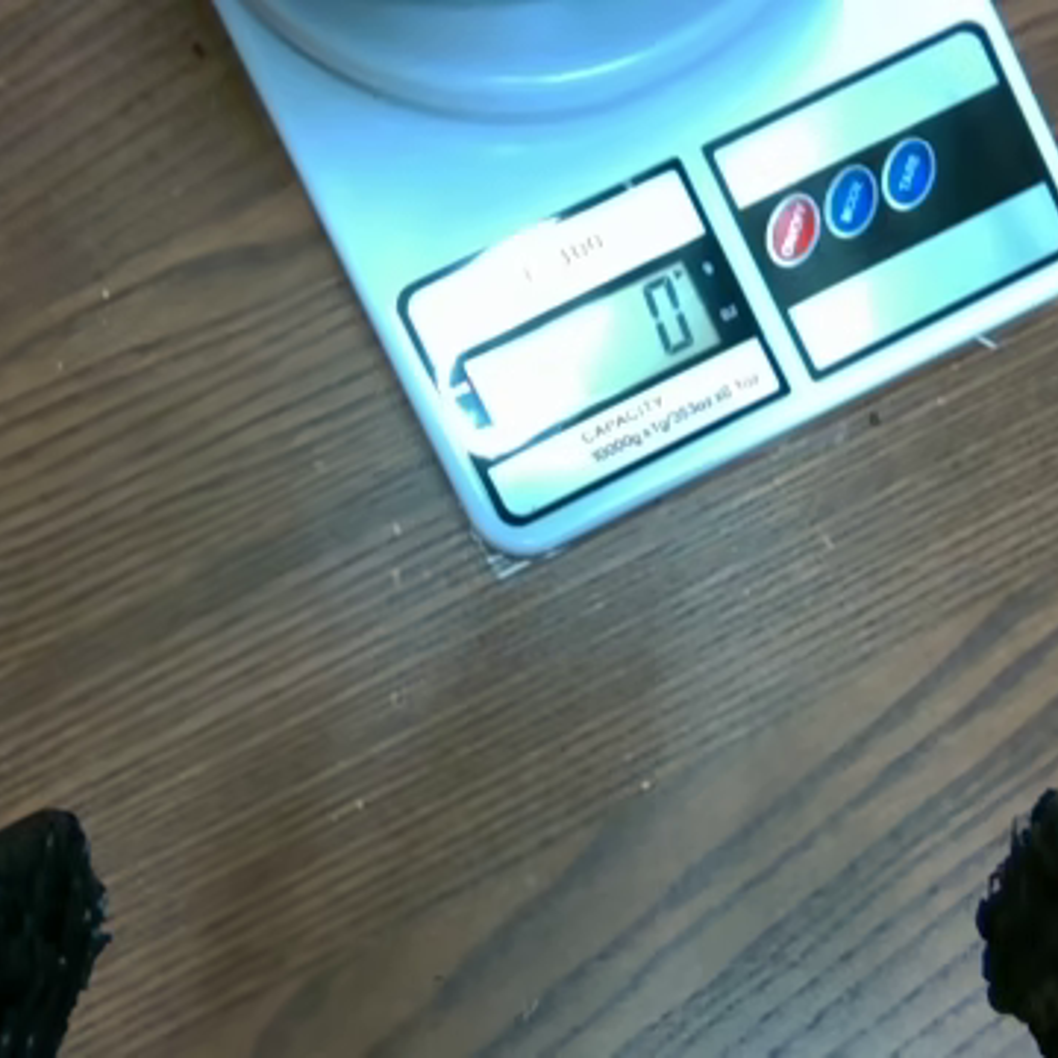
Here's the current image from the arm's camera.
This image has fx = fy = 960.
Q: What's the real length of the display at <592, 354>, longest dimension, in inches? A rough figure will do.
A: 2 in
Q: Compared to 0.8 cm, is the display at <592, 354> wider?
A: Yes
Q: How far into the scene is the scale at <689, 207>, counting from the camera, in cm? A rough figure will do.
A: 20 cm
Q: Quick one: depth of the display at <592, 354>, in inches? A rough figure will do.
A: 8 in
